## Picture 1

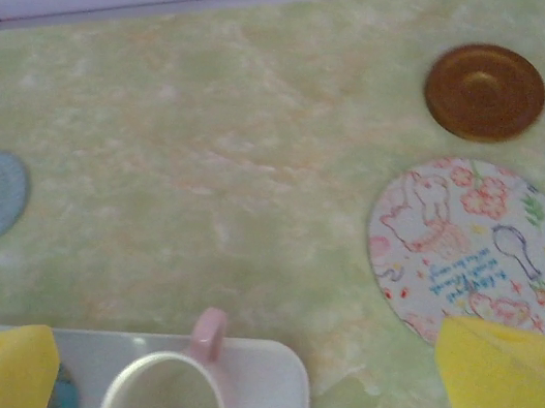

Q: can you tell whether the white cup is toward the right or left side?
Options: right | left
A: left
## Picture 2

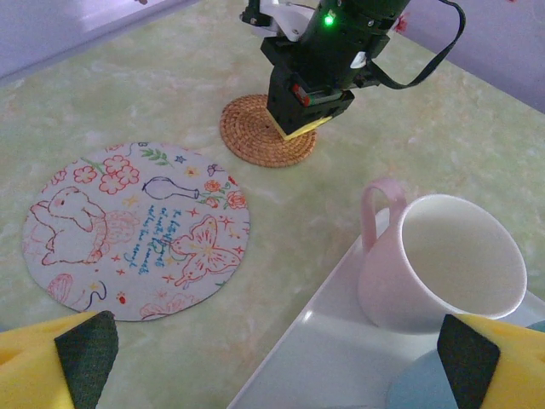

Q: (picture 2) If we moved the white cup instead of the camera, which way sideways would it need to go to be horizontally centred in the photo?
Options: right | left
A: left
